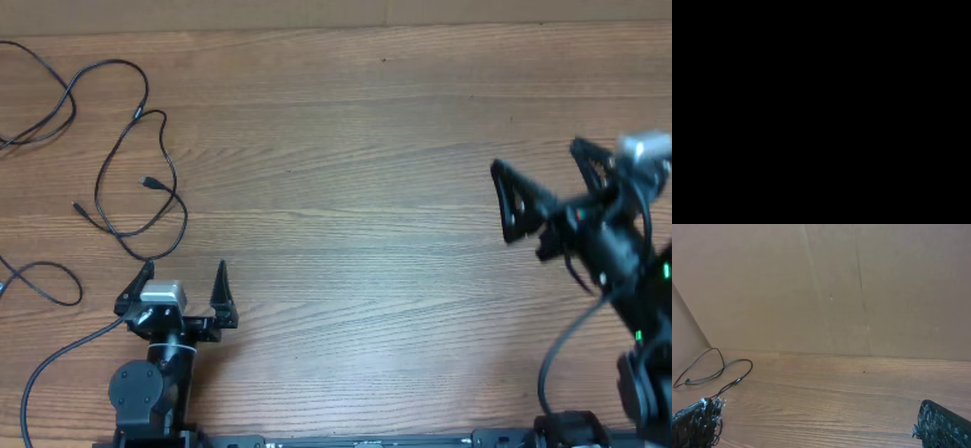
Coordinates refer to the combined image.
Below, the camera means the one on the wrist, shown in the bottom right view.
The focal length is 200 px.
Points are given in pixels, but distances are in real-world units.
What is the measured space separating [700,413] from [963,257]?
1.799ft

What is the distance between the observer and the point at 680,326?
37.30 inches

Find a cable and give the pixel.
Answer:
(705, 370)

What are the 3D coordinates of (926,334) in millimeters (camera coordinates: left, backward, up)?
(-299, -574, 5)

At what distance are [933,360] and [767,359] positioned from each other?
603mm

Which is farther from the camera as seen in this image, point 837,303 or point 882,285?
point 837,303

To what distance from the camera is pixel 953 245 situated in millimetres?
433

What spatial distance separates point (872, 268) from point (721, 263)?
523 mm

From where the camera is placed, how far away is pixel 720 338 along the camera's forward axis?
3.175 feet

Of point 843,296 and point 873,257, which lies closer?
point 873,257

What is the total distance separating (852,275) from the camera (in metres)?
0.559

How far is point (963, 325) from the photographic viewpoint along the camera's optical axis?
1.717 ft

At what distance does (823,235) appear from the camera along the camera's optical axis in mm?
525

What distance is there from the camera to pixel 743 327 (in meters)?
0.862

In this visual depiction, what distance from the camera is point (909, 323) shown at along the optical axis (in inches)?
22.61

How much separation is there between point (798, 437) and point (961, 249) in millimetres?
576

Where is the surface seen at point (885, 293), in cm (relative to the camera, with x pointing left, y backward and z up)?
(-17.6, -55.2, 11.7)

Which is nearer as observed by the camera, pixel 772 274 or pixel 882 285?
pixel 882 285
